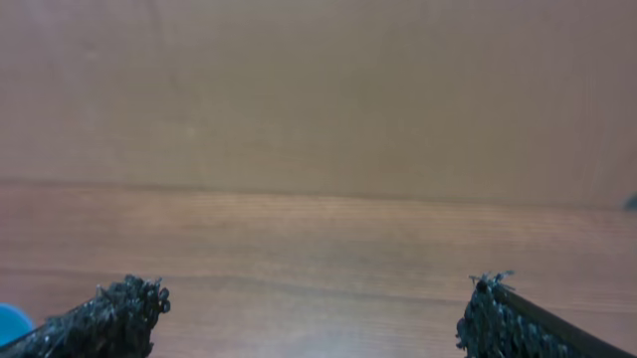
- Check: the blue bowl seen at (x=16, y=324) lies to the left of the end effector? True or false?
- true
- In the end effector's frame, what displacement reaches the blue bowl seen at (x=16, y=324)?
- 26.0 cm left; 16.1 cm down; 12.6 cm forward
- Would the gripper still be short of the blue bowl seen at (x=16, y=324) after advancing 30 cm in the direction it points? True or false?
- false
